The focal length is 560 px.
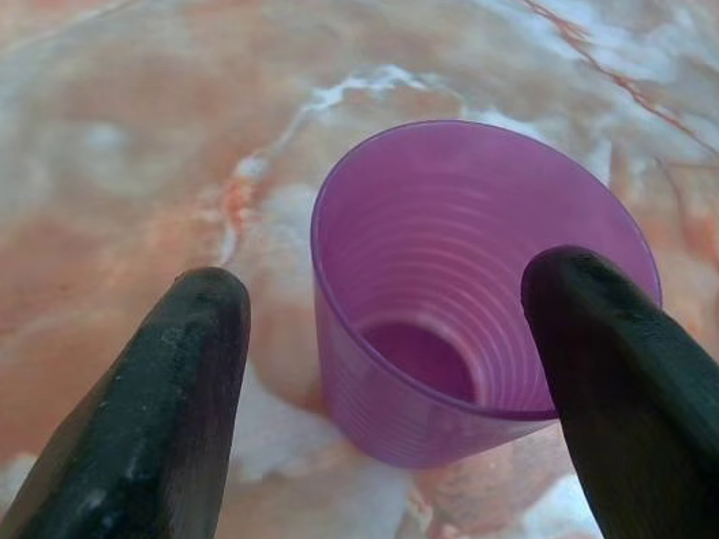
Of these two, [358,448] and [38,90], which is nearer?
[358,448]

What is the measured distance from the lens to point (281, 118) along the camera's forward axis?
0.250m

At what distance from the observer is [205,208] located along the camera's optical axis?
0.216 meters

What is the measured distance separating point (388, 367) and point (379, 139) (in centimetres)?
5.3

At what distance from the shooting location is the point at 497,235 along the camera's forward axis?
14.4 centimetres

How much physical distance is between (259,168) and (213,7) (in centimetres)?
12.1

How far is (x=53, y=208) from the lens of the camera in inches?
8.11

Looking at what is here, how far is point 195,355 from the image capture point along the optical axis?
0.070m

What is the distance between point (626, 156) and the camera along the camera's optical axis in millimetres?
271

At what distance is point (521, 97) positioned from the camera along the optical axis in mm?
285

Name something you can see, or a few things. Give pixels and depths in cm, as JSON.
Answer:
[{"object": "purple cup", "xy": [479, 281], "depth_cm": 16.1}]

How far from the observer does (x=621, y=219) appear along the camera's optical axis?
122 millimetres

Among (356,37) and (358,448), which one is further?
(356,37)

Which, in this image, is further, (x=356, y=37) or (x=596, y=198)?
(x=356, y=37)

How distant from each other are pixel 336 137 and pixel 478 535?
169 mm

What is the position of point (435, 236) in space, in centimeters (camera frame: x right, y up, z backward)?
(2.1, 0.9, -15.3)

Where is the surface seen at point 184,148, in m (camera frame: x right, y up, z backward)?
(-0.075, 0.052, -0.232)
